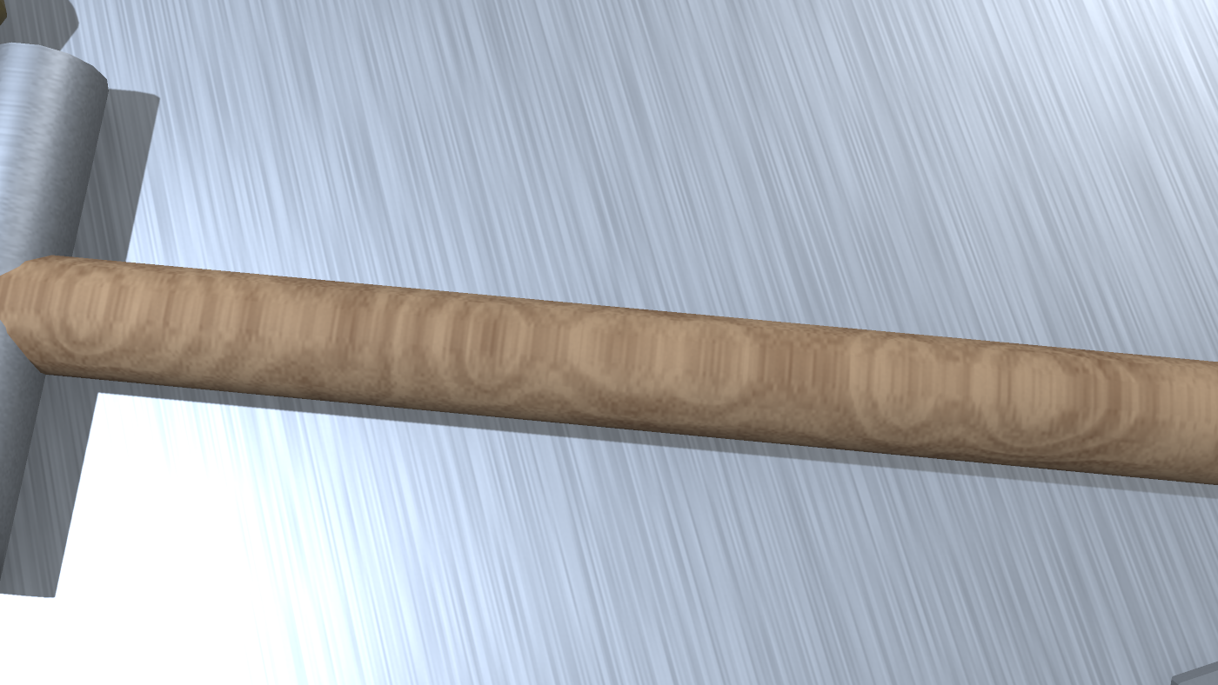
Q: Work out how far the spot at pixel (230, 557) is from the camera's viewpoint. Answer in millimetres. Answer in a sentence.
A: The photo places the spot at pixel (230, 557) at a depth of 325 millimeters.
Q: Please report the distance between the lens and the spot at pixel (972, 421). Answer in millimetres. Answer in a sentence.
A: The estimated depth of the spot at pixel (972, 421) from the camera is 309 millimeters.
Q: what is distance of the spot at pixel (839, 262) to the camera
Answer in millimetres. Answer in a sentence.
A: Looking through the camera, the spot at pixel (839, 262) is about 345 millimeters away.
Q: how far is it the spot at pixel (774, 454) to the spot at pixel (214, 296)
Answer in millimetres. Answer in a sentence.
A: The vector from the spot at pixel (774, 454) to the spot at pixel (214, 296) has a length of 119 millimeters.
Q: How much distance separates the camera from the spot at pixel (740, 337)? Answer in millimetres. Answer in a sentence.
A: The estimated depth of the spot at pixel (740, 337) from the camera is 314 millimeters.
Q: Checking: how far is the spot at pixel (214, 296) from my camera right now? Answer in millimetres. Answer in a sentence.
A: The spot at pixel (214, 296) sits 316 millimeters from the camera.
